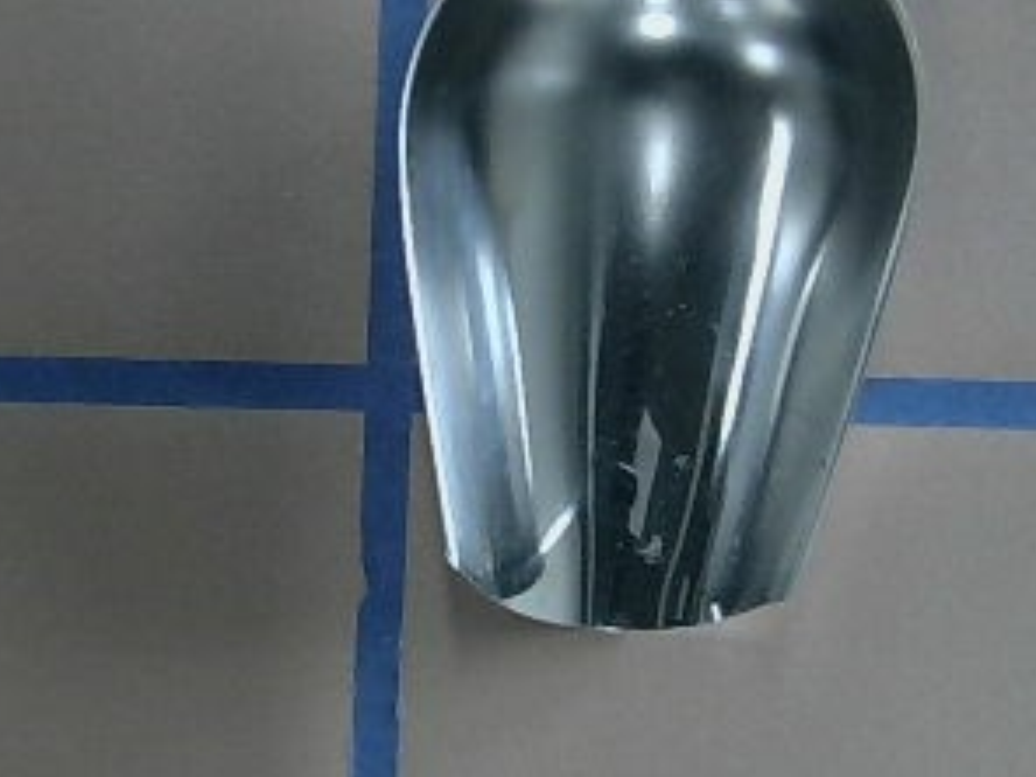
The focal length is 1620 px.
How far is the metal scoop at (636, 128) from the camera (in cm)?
30.2
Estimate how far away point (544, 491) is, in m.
0.33
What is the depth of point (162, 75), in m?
0.35
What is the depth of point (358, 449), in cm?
34.8
